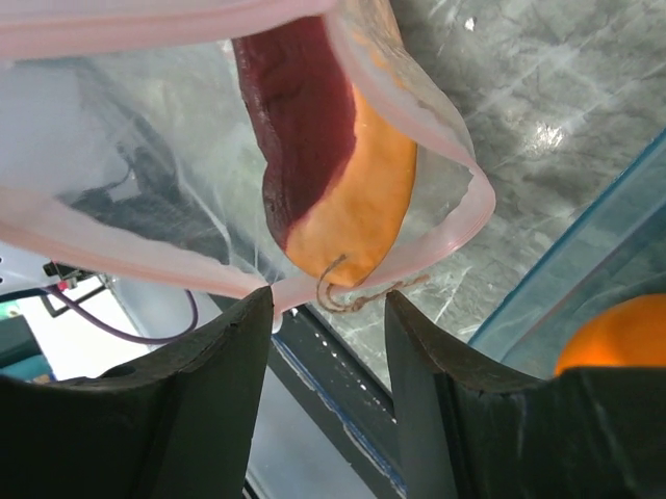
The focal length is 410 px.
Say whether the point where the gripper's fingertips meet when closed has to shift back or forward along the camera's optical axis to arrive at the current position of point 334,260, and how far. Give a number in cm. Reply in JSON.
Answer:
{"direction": "forward", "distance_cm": 3.6}

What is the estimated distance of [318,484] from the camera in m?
0.500

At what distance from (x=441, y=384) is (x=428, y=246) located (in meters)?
0.142

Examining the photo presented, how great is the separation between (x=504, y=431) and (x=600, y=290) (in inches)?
7.01

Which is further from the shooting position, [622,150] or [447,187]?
[447,187]

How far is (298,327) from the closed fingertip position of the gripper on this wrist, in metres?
0.264

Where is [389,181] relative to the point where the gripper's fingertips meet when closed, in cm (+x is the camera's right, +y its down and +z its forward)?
(2.7, -4.8, 3.1)

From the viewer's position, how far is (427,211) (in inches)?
9.69

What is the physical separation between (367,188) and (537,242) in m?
0.094

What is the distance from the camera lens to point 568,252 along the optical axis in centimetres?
19.3

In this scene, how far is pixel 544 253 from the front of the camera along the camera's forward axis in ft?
0.665

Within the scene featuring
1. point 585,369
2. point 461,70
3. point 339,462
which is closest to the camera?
point 585,369

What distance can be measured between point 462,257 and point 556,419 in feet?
0.696

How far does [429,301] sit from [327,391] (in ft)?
0.606

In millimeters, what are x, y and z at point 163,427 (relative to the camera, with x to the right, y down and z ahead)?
(-27, 27, 62)

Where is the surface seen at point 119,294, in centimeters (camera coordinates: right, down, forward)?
(-51.5, 11.0, 94.3)

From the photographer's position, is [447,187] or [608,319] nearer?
[608,319]

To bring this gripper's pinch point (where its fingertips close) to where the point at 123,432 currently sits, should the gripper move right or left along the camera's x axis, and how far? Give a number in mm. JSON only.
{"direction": "left", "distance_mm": 23}

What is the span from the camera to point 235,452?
0.330ft

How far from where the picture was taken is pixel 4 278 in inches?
14.16

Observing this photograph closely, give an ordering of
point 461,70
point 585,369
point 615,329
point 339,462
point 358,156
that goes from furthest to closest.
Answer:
point 339,462 > point 461,70 > point 358,156 > point 615,329 > point 585,369

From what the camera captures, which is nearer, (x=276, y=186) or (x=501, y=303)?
(x=276, y=186)

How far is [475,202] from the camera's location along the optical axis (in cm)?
21.6

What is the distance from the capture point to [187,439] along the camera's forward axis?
2.80 inches

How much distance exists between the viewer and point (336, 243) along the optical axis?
18.4 cm

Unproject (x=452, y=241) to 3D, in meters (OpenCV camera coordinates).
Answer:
(0.056, -0.003, 0.207)

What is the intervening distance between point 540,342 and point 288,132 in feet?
0.569
